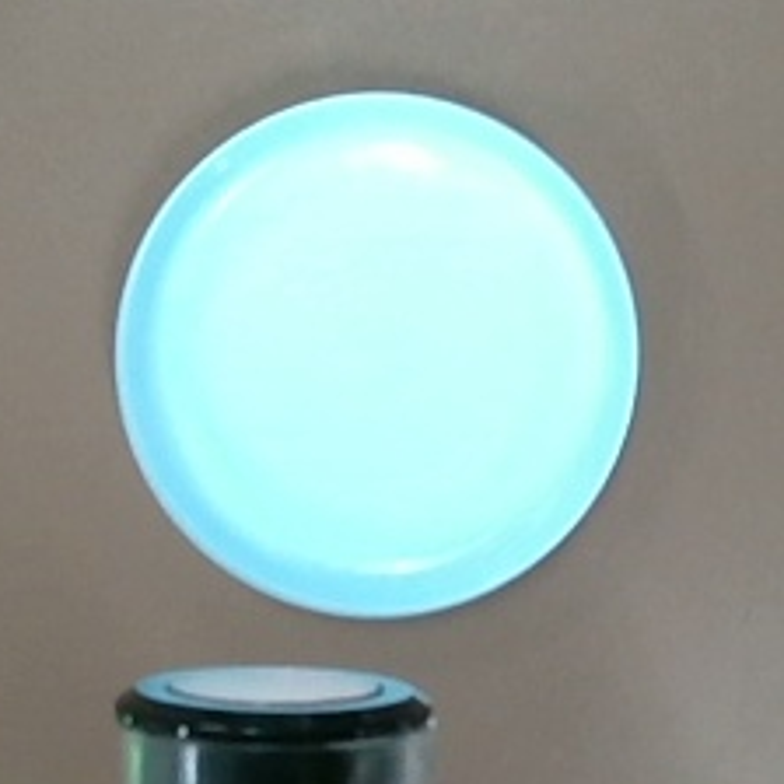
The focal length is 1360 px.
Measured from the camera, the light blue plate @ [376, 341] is 19.6 in away.
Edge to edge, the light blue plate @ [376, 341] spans 7.3 in.
